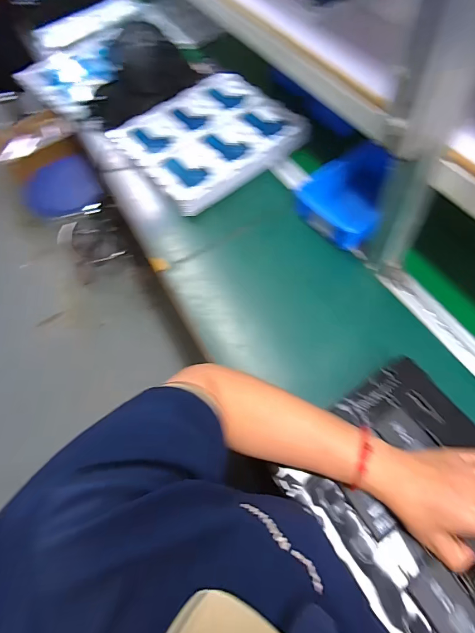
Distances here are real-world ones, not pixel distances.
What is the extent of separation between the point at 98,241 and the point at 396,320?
49.21 inches

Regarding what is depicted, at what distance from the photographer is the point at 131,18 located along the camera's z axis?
1.01m

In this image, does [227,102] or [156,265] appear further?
[227,102]

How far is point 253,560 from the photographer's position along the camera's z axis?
235 mm

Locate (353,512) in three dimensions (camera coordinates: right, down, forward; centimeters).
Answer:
(12.5, 20.7, 39.5)

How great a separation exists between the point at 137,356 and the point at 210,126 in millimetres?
1176

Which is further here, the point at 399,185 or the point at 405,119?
the point at 399,185

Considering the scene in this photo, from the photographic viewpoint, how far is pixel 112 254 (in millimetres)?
1474

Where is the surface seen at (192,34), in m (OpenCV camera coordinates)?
(-0.133, -0.825, 0.944)

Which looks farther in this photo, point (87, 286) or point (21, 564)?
point (87, 286)

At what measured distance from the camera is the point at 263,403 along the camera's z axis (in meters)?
0.39

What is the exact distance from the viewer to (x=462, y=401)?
490 millimetres

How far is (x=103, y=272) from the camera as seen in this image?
1506 millimetres

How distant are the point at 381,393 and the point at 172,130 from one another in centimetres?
64.5

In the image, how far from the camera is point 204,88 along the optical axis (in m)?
0.77

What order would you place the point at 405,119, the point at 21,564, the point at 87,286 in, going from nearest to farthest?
the point at 21,564
the point at 405,119
the point at 87,286

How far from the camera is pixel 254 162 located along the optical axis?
2.181 ft

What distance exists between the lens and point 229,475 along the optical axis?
16.27 inches

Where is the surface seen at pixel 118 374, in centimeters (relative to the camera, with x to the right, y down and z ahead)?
(-52.7, 24.8, 163.1)

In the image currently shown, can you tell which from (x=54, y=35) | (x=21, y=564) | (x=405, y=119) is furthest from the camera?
(x=54, y=35)

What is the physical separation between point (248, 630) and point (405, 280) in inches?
19.42

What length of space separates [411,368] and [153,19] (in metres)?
1.23

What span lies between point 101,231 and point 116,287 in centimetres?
24.7
